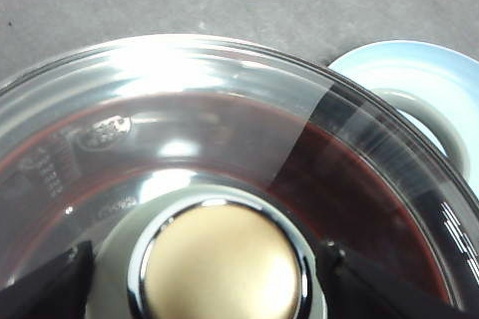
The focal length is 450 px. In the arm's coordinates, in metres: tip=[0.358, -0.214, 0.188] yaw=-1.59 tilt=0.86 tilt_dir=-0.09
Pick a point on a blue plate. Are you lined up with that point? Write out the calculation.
Blue plate: pixel (461, 103)
Spot straight below the gripper: (205, 254)
Gap right in the picture ≈ 0.229 m
Gap up in the picture ≈ 0.187 m
Picture right, in the arm's axes = (cos(yaw), sin(yaw)) = (cos(-1.59), sin(-1.59)) = (-0.019, -1.000)
Picture up, in the arm's axes = (-sin(yaw), cos(yaw)) = (1.000, -0.019)
Move = gap right × picture right + gap up × picture up = 0.229 × (-0.019, -1.000) + 0.187 × (1.000, -0.019) = (0.183, -0.233) m
New position = tip + move = (0.358, -0.214) + (0.183, -0.233) = (0.541, -0.447) m
Distance to move = √(0.183² + (-0.233)²) = 0.296 m
Lined up (within 0.02 m)? 0.296 ≥ 0.02, so no
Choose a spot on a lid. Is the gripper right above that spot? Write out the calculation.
Lid: pixel (117, 125)
Spot straight below the gripper: (205, 254)
Gap right in the picture ≈ -0.036 m
Gap up in the picture ≈ 0.077 m
Picture right, in the arm's axes = (cos(yaw), sin(yaw)) = (cos(-1.59), sin(-1.59)) = (-0.019, -1.000)
Picture up, in the arm's axes = (-sin(yaw), cos(yaw)) = (1.000, -0.019)
Move = gap right × picture right + gap up × picture up = -0.036 × (-0.019, -1.000) + 0.077 × (1.000, -0.019) = (0.078, 0.035) m
New position = tip + move = (0.358, -0.214) + (0.078, 0.035) = (0.436, -0.179) m
Distance to move = √(0.078² + 0.035²) = 0.085 m
Lined up (within 0.02 m)? 0.085 ≥ 0.02, so no
